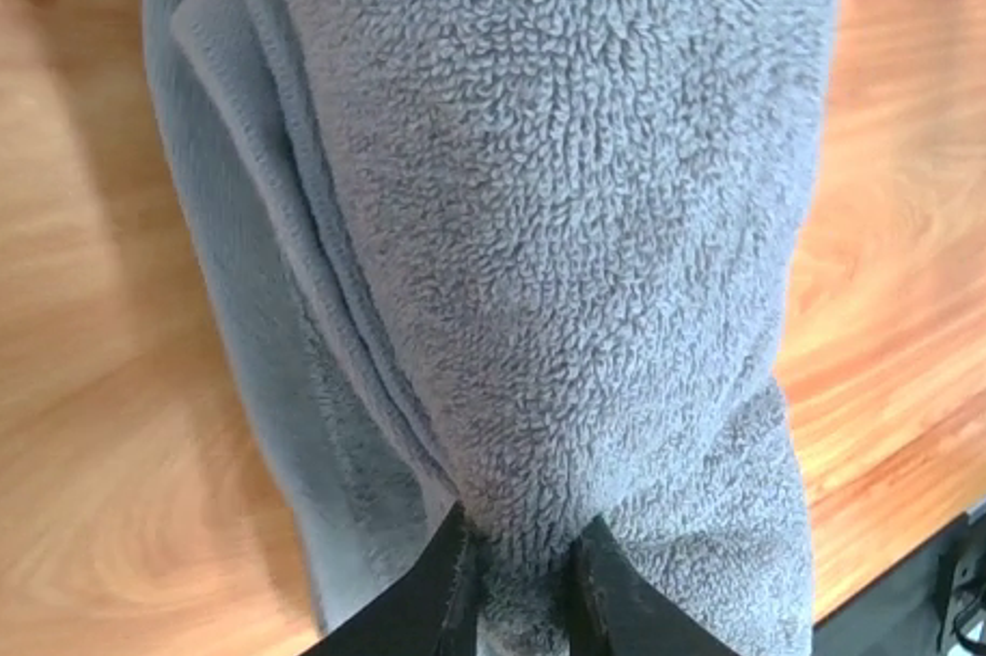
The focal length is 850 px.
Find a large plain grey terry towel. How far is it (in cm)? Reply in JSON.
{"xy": [490, 132], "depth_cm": 10.1}
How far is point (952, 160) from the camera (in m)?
0.33
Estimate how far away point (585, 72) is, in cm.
10.0
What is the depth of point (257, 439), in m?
0.17
